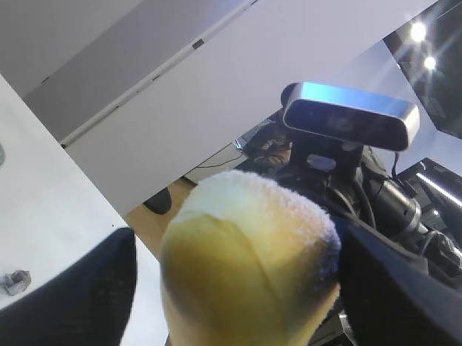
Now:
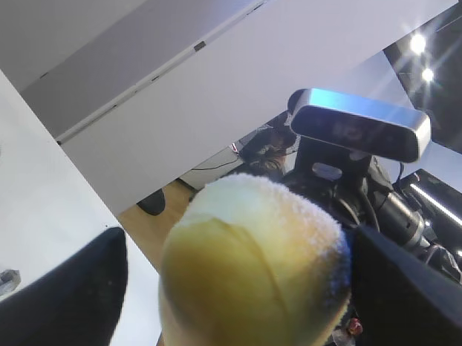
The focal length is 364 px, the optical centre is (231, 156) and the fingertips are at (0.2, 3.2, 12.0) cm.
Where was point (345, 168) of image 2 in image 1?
[338, 158]
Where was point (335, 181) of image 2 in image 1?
[329, 172]
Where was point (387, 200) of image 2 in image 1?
[383, 188]
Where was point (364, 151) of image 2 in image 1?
[355, 142]
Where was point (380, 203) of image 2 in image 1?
[376, 191]
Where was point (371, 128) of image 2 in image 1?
[361, 119]
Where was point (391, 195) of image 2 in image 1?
[387, 183]
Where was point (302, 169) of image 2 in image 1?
[296, 162]
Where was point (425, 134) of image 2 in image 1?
[414, 122]
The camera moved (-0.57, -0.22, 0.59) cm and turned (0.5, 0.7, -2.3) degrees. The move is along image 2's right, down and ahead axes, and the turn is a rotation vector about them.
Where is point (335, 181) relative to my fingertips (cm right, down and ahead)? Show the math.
In image 1: (329, 172)
Lens distortion: small
Corrected for the turn = (329, 172) rotated by (-0.5, -0.7, 2.3) degrees = (324, 179)
Shift in x = 324 − 335 = -11 px
Pixels from centre = 324 − 231 = 93 px
Depth = (focal length × move right − pixels from centre × move ahead) ÷ shift = (364 × (-0.57) − 93 × 0.59) ÷ (-11) = (-207.48 − 54.87) ÷ (-11) = -262.35 ÷ (-11) = 23.9 cm
Right of the camera = (x − centre x) × depth ÷ focal length = (335 − 231) × 23.9 ÷ 364 = 6.8 cm
Down from the camera = (y − centre y) × depth ÷ focal length = (181 − 156) × 23.9 ÷ 364 = 1.6 cm
Offset = (right, down, depth) − fingertips = (6.8, 1.6, 23.9) − (0.2, 3.2, 12.0) = (6.6, -1.6, 11.9) cm
Between the fingers? no
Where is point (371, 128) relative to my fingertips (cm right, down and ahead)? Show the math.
In image 1: (361, 119)
Lens distortion: small
Corrected for the turn = (361, 119) rotated by (-0.5, -0.7, 2.3) degrees = (357, 127)
Shift in x = 357 − 371 = -14 px
Pixels from centre = 357 − 231 = 126 px
Depth = (focal length × move right − pixels from centre × move ahead) ÷ shift = (364 × (-0.57) − 126 × 0.59) ÷ (-14) = (-207.48 − 74.34) ÷ (-14) = -281.82 ÷ (-14) = 20.1 cm
Right of the camera = (x − centre x) × depth ÷ focal length = (371 − 231) × 20.1 ÷ 364 = 7.7 cm
Down from the camera = (y − centre y) × depth ÷ focal length = (128 − 156) × 20.1 ÷ 364 = -1.5 cm
Offset = (right, down, depth) − fingertips = (7.7, -1.5, 20.1) − (0.2, 3.2, 12.0) = (7.5, -4.7, 8.1) cm
Between the fingers? no
